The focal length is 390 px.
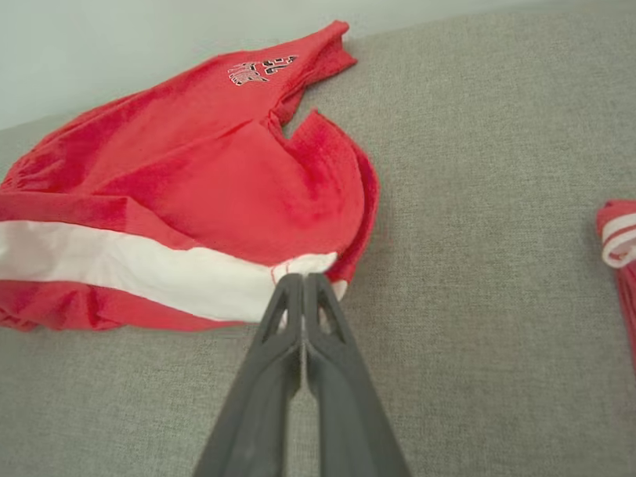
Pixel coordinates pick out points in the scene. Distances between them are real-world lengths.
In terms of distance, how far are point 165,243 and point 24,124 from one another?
1.283 ft

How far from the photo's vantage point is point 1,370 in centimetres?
23.9

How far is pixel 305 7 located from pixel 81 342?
1.314 feet

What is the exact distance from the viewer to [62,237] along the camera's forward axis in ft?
0.69

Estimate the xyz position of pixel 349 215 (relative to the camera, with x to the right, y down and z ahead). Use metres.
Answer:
(0.016, -0.012, 0.193)

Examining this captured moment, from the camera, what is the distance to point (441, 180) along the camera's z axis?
0.20 metres

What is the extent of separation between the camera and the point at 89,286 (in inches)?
8.58

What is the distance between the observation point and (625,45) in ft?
0.71

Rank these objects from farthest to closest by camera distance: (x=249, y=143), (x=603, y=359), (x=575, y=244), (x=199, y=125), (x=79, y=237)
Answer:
1. (x=199, y=125)
2. (x=249, y=143)
3. (x=79, y=237)
4. (x=575, y=244)
5. (x=603, y=359)

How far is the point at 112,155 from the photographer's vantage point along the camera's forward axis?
0.980 ft

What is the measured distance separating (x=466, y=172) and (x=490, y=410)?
115 millimetres

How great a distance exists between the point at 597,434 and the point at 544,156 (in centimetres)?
12.6

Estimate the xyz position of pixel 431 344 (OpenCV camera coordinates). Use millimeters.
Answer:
(48, 45, 165)

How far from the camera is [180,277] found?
17.9 centimetres

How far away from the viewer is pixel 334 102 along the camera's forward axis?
0.27 m

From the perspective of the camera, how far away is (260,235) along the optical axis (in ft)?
0.68

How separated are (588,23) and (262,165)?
22.2cm

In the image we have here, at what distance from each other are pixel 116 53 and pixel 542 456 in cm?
61.5

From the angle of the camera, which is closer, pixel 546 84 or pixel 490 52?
pixel 546 84

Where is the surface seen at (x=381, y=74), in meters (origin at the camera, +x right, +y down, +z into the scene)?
(0.044, -0.114, 0.268)

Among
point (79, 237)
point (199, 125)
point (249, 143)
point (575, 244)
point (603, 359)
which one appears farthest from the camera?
point (199, 125)

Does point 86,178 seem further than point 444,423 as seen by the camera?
Yes

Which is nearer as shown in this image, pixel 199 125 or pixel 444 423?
pixel 444 423
